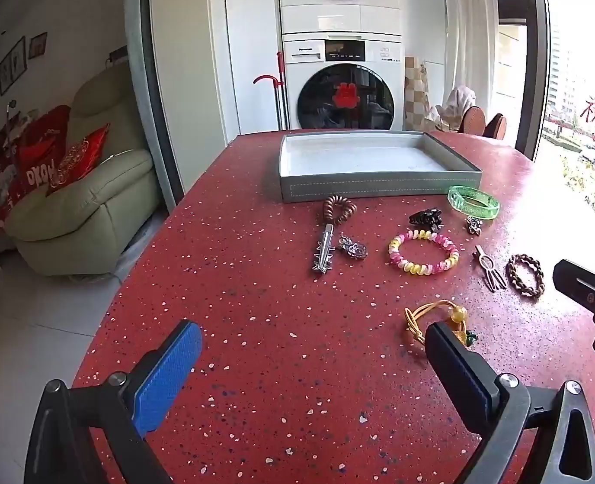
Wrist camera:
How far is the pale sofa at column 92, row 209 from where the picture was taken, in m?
approx. 0.744 m

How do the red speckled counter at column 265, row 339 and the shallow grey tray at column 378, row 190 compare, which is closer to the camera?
the red speckled counter

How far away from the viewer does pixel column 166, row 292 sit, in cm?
approx. 23.3 cm

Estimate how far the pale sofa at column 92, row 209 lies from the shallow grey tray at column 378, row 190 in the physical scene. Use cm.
approx. 93.8 cm

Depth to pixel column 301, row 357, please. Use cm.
approx. 17.1 cm

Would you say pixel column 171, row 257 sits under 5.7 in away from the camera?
no

